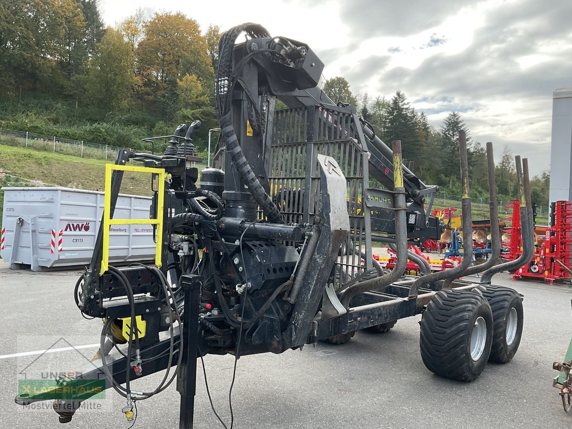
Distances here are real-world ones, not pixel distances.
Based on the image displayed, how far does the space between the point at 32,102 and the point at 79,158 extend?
24501 mm

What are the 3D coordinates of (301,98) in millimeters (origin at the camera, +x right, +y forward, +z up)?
(164, 5047, 1266)

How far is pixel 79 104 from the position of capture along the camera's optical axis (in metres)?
55.2

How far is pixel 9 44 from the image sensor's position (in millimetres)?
51594

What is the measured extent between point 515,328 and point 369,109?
7010cm

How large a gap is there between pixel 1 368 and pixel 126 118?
53.0 m

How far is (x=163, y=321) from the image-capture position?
3.62 metres

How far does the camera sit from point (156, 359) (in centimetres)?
342

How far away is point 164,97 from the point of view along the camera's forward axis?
5997 cm

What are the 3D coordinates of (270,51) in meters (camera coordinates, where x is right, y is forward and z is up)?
(-0.15, 4.22, 1.49)

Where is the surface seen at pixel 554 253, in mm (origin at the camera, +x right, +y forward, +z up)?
(7987, 13758, -1169)

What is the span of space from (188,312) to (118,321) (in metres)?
0.64

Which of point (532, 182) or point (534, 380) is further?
point (532, 182)

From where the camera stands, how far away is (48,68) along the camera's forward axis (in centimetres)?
5362

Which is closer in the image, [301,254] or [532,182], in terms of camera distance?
[301,254]

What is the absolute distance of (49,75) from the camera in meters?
53.7

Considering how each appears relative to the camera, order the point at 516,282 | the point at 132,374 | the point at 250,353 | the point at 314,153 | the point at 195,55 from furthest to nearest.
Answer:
the point at 195,55 > the point at 516,282 > the point at 314,153 > the point at 250,353 > the point at 132,374

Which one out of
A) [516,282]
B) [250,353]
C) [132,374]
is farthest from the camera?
[516,282]

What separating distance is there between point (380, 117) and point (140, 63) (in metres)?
35.5

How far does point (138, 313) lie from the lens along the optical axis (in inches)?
132

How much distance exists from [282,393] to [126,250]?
9.97 m

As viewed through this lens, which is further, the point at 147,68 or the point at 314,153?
the point at 147,68

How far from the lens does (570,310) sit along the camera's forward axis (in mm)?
9938
